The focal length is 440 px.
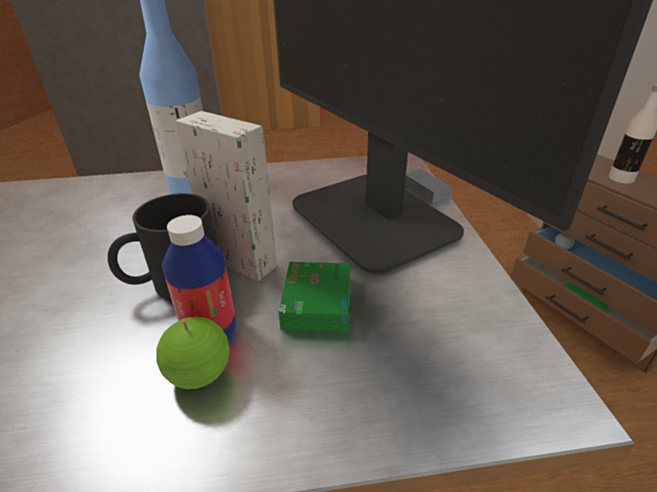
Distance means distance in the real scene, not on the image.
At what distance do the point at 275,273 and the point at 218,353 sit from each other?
0.560ft

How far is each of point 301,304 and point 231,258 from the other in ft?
0.421

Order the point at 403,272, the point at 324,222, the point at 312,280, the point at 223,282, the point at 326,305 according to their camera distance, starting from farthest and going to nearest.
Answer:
the point at 324,222 → the point at 403,272 → the point at 312,280 → the point at 326,305 → the point at 223,282

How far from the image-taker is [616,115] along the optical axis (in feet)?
6.283

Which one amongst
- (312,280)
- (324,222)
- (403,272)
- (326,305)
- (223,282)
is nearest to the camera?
(223,282)

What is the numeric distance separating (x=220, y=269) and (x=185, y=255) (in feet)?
0.119

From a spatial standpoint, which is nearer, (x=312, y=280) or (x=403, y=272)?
(x=312, y=280)

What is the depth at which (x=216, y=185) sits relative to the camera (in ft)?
1.573

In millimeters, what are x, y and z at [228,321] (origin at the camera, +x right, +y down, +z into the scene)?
(-102, 77, 448)

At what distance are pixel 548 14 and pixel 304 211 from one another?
0.391 m

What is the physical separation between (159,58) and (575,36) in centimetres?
49.0

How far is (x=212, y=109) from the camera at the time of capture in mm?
2223

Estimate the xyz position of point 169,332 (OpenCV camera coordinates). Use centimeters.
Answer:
(-14.1, 7.6, 38.8)

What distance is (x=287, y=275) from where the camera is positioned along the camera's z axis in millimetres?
496

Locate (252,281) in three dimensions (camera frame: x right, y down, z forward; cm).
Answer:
(-9.2, 4.3, 52.9)

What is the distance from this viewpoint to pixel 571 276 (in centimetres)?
148.5

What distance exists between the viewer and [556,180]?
368mm

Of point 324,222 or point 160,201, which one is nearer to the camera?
point 160,201

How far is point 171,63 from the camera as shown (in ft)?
1.914

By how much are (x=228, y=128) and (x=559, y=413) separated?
1.325ft

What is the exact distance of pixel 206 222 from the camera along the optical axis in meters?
0.474

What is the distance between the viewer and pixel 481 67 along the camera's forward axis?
39.4cm
